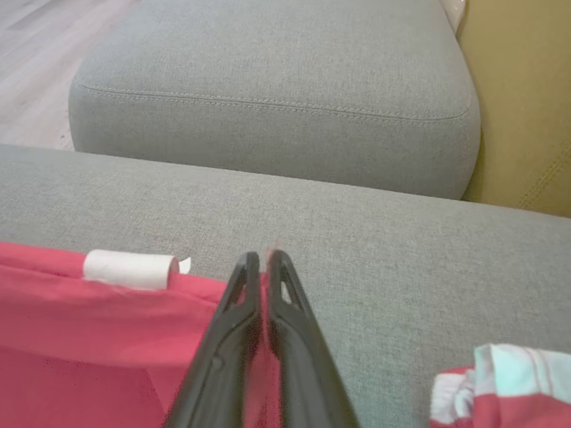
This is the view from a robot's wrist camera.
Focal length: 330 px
Query: Guess how far pixel [149, 54] is from the lens. [m] Number only.
Result: 0.43
Query: If you measured straight from pixel [315, 47] to pixel [421, 282] with a ruler, what would you get (m)? Number only.
Result: 0.35
Query: Quick one: pixel [224, 234] nearer the lens than pixel [46, 73]? Write 1 for yes and 0 for no.
Result: 1
Query: Distance from camera: which is greater, pixel [421, 282] or pixel [182, 26]?
Result: pixel [182, 26]
Query: Check: pixel [110, 76] nearer than 0.2 meters to camera? Write 1 for yes and 0 for no.
Result: 0
Query: Please report the distance between the lens and pixel [315, 47]. [m] Number only.
Result: 0.44
Query: how far apart pixel [182, 26] and pixel [149, 54]
[m] Number only.
Result: 0.07
